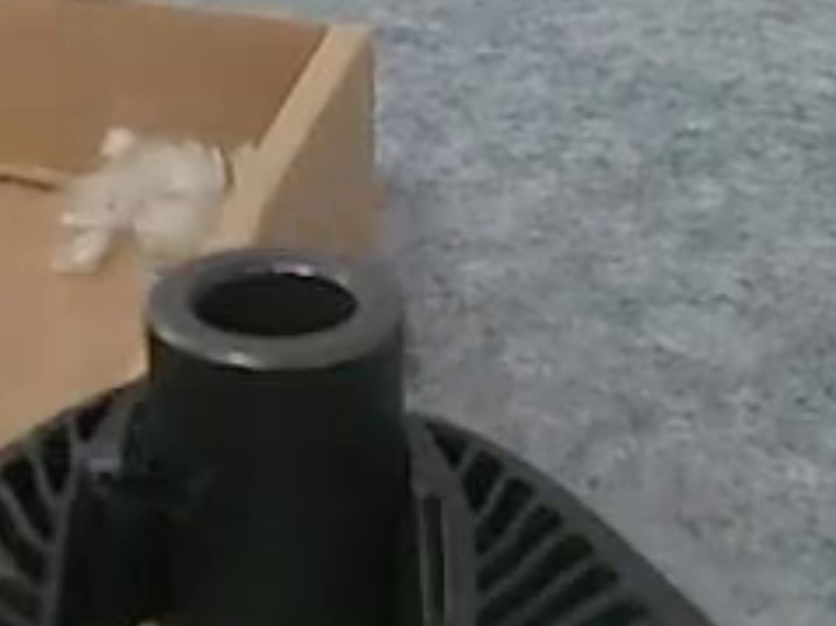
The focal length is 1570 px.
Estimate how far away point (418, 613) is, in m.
0.115
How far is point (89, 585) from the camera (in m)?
0.108
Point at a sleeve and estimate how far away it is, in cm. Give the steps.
Pixel: (274, 547)
Opposite edges: (168, 517), (406, 508)
Size in pixels = √((406 - 168)² + (517 - 508)²) = 238 px
Real size ≈ 1.7 cm
Depth = focal length × real size / size in pixels = 1570 × 1.7 / 238 = 11.2 cm
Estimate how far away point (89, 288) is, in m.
0.248
